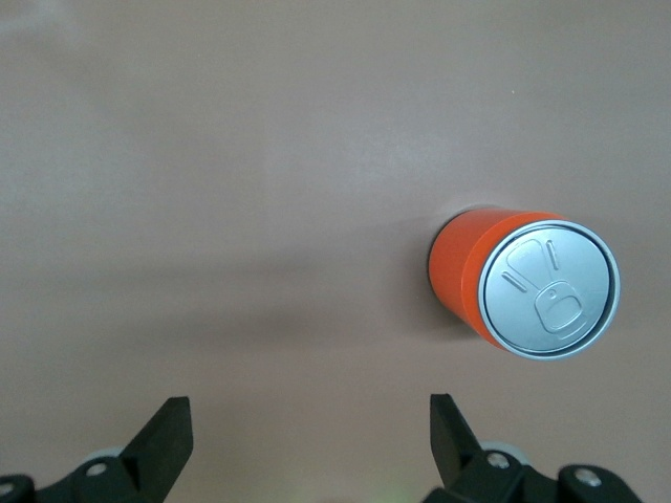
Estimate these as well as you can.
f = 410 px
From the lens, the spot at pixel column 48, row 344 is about 68 centimetres away.
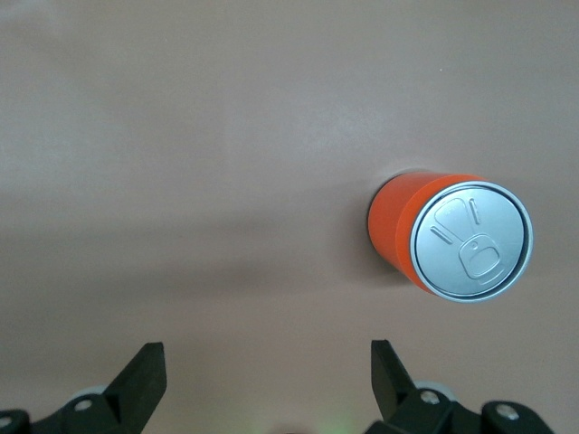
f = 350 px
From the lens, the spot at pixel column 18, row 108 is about 62 centimetres away.
